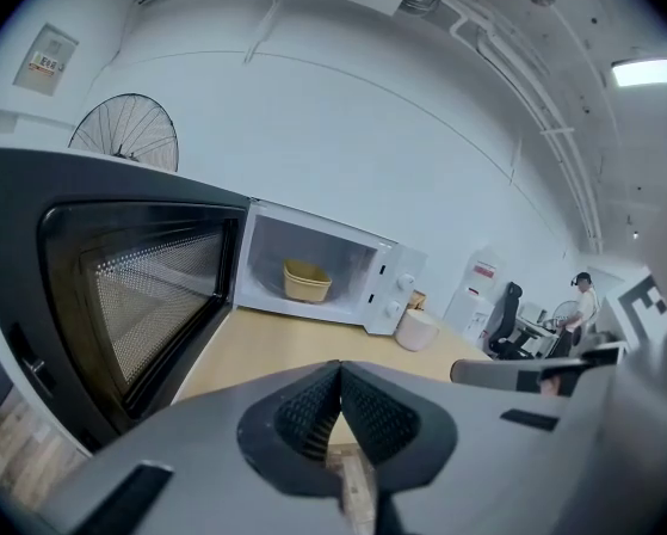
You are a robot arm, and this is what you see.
From the viewpoint, point 492,340 is farther than point 365,135 by approximately 0.643 m.
The camera sees point 227,165 at a depth of 0.960 m.
Point 481,364 and point 374,245 are 0.337 m apart.
Point 374,245 appears at a camera distance of 0.420 m.
The real-world distance between point 492,340 and point 193,344 is approximately 2.744 m.
